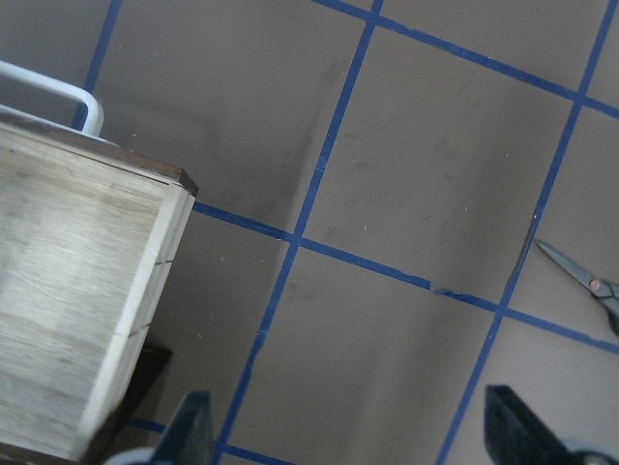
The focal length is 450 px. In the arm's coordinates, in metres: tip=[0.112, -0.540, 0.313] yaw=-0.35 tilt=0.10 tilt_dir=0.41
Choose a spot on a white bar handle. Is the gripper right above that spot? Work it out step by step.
White bar handle: at (45, 82)
Where the gripper would land: (303, 279)
Offset right in the image ≈ -0.186 m
Offset up in the image ≈ 0.166 m
Image right, in the arm's axes = (cos(yaw), sin(yaw)) = (cos(-0.35), sin(-0.35)) = (0.939, -0.343)
Image up, in the arm's axes = (-sin(yaw), cos(yaw)) = (0.343, 0.939)
Move = offset right × image right + offset up × image up = -0.186 × (0.939, -0.343) + 0.166 × (0.343, 0.939) = (-0.118, 0.220) m
New position = tip + move = (0.112, -0.540) + (-0.118, 0.220) = (-0.006, -0.320) m
Length of the move = √((-0.118)² + 0.220²) = 0.250 m
Lined up (within 0.02 m)? 0.250 ≥ 0.02, so no
